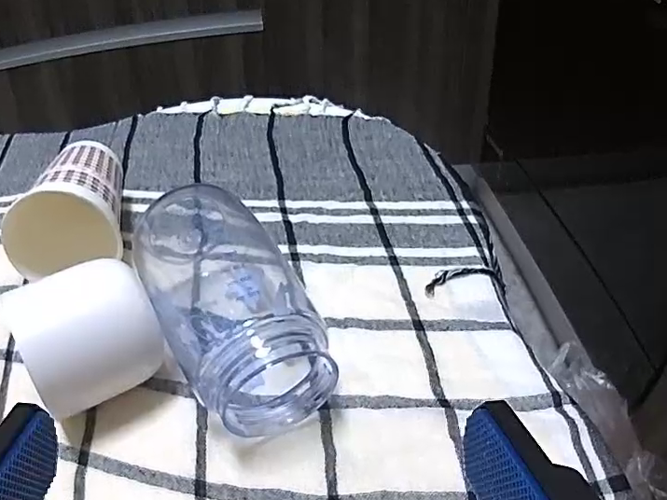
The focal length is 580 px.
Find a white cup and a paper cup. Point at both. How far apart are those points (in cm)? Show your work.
White cup: at (88, 334), depth ≈ 24.6 cm
Paper cup: at (66, 220), depth ≈ 31.7 cm
Difference in the image plane ≈ 6.5 cm
Depth difference = 31.7 − 24.6 = 7.1 cm
Distance = √(difference in the image plane² + depth difference²) = √(6.5² + 7.1²) = 9.6 cm
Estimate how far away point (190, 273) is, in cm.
26.3
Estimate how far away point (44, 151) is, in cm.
48.5
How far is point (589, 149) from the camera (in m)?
0.669
